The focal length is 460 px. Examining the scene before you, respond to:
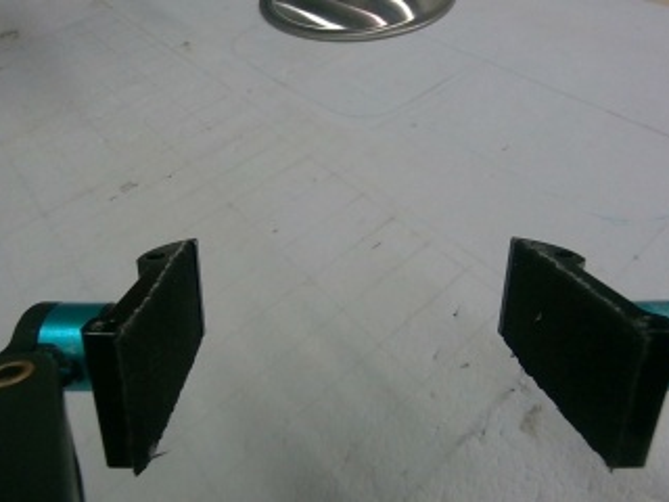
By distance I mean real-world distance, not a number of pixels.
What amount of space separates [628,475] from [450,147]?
151 mm

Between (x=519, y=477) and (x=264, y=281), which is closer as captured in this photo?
(x=519, y=477)

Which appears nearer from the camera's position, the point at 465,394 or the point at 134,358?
the point at 134,358

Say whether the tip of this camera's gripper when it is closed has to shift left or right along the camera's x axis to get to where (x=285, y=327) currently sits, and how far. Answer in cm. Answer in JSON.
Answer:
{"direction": "left", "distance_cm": 2.0}

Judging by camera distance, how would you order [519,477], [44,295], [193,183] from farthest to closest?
1. [193,183]
2. [44,295]
3. [519,477]

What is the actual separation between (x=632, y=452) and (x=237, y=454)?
0.108m

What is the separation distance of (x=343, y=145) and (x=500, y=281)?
0.341ft

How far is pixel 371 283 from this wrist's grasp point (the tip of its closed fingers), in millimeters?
68

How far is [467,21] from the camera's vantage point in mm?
310

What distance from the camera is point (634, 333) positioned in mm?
67

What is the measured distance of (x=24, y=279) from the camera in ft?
0.614

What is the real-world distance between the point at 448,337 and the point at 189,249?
0.327 feet

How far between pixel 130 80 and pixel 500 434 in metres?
0.287

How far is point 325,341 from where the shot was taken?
0.164 metres

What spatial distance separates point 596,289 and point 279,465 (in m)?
0.104

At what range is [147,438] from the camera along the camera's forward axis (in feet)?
0.245

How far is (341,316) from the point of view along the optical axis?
0.170 m

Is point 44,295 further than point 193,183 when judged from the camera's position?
No

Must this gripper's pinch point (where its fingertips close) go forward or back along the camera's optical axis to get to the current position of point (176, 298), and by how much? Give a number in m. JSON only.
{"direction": "back", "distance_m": 0.022}

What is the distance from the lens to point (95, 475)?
135mm

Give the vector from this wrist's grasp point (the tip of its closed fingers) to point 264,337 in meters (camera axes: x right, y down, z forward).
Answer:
(-0.027, 0.026, 0.053)

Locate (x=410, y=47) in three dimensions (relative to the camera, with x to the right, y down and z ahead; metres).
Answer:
(0.048, -0.130, 0.293)

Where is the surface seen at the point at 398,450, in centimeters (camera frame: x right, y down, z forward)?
(1.9, 6.1, 14.0)

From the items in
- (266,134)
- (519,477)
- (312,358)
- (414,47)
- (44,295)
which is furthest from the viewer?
(414,47)

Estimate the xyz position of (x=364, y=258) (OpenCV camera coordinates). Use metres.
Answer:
(0.012, 0.003, 0.188)

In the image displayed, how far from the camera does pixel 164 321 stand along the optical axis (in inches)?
3.31

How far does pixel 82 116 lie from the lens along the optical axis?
0.263 metres
